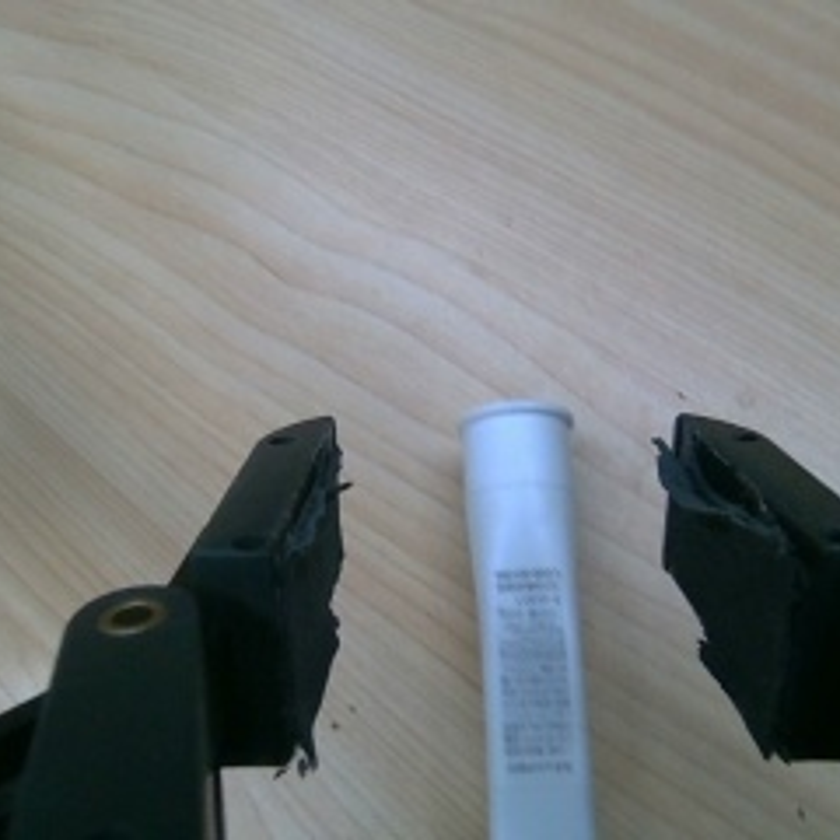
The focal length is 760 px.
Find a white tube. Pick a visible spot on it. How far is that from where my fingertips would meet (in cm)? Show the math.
Where the fingertips would meet: pixel (500, 464), depth ≈ 11.2 cm
White tube: pixel (530, 614), depth ≈ 15.1 cm
Ahead = object depth - fingertip depth = 15.1 - 11.2 = 3.9 cm
Right of the fingertips ≈ 0.9 cm
Down from the fingertips ≈ 3.2 cm
Straight-line distance = √(ahead² + right² + down²) = √(3.9² + 0.9² + 3.2²) = 5.1 cm
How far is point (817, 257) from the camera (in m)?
0.204
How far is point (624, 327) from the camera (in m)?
0.198
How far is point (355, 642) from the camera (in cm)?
17.1
